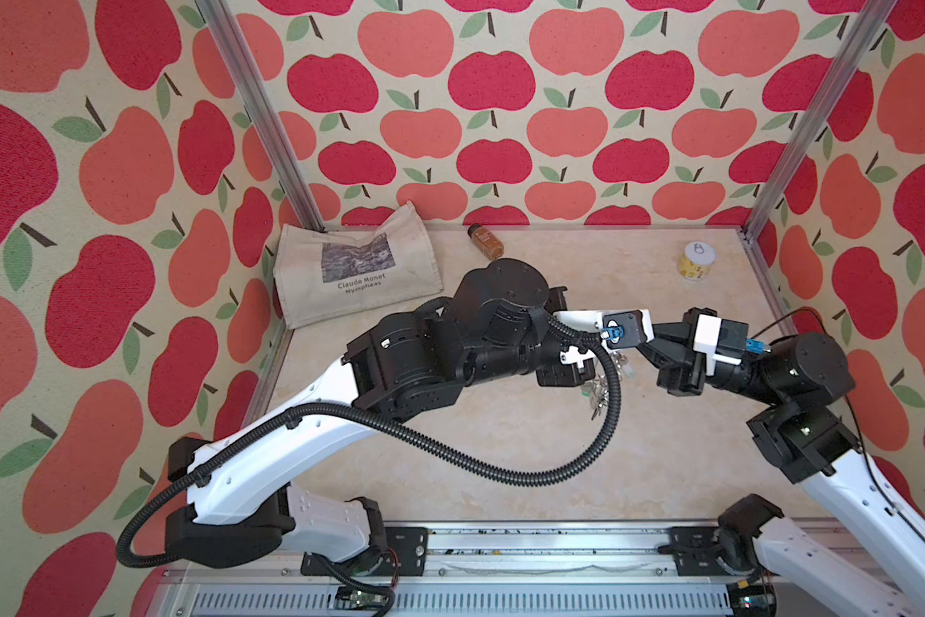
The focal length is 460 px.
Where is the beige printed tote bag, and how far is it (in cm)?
(320, 277), 103.6 cm
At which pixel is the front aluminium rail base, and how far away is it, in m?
(624, 573), 0.734 m
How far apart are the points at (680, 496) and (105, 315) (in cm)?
93.9
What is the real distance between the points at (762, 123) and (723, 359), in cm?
80.9
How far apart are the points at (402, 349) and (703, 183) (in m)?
1.033
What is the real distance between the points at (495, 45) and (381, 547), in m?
0.911
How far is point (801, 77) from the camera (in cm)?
95.7
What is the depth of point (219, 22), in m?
0.848
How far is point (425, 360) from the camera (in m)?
0.374
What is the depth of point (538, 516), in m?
0.784
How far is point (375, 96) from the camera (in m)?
1.005
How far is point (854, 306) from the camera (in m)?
0.903
